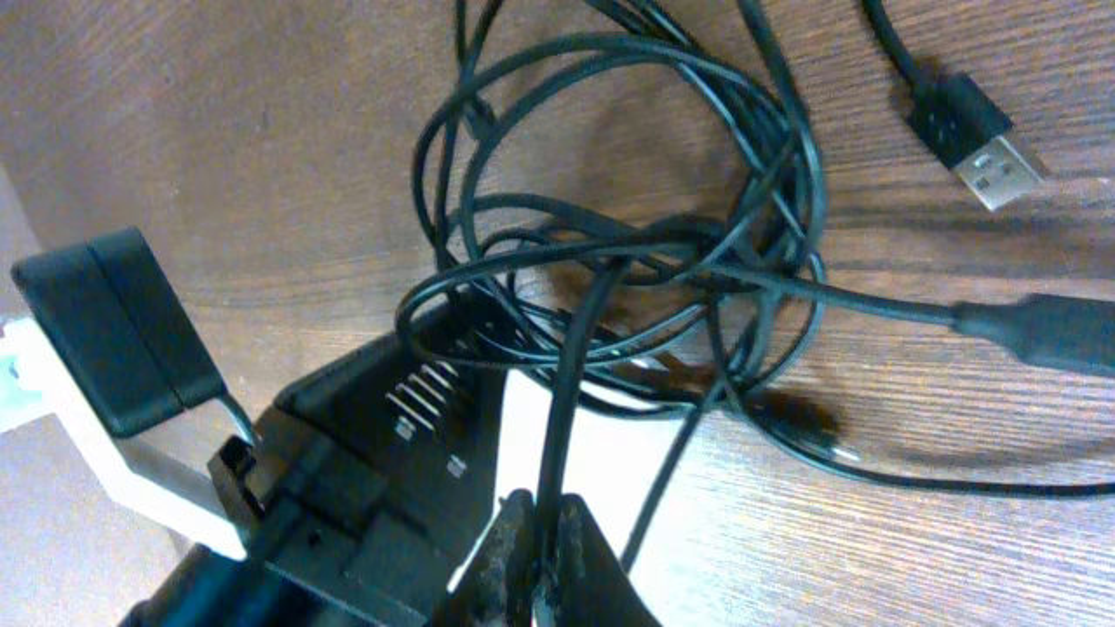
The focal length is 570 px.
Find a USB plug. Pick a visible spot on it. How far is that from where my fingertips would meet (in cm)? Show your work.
Where the fingertips would meet: pixel (551, 519), depth ≈ 9.5 cm
USB plug: pixel (962, 128), depth ≈ 12.4 cm
Ahead = object depth − fingertip depth = 12.4 − 9.5 = 2.9 cm
Right of the fingertips ≈ 9.1 cm
Down from the fingertips ≈ -7.6 cm
Distance = √(ahead² + right² + down²) = √(2.9² + 9.1² + (-7.6)²) = 12.2 cm
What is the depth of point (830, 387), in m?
0.17
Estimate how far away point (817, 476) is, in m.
0.18
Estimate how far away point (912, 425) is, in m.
0.16
